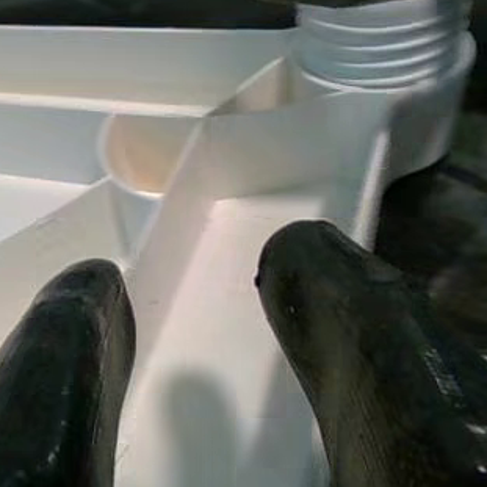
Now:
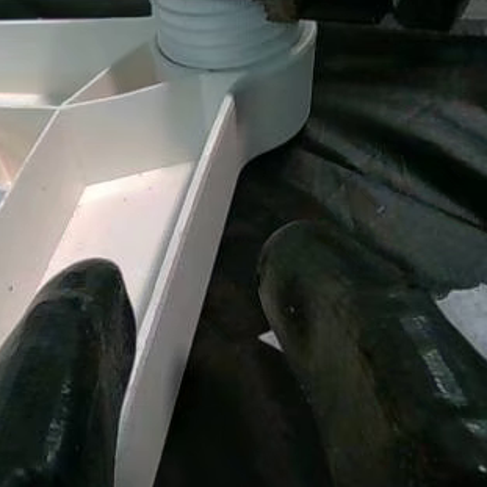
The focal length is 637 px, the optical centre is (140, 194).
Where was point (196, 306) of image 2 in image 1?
hidden
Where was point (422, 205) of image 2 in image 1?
out of view
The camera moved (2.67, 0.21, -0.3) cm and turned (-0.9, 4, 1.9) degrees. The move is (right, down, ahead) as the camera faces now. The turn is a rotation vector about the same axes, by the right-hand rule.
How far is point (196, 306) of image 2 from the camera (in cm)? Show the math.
Same point in image 1: hidden, so can't triangulate
Depth by eye ~ 15.6 cm
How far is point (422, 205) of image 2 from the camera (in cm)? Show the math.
Same point in image 1: out of view, so can't triangulate
Depth by eye ~ 18.1 cm
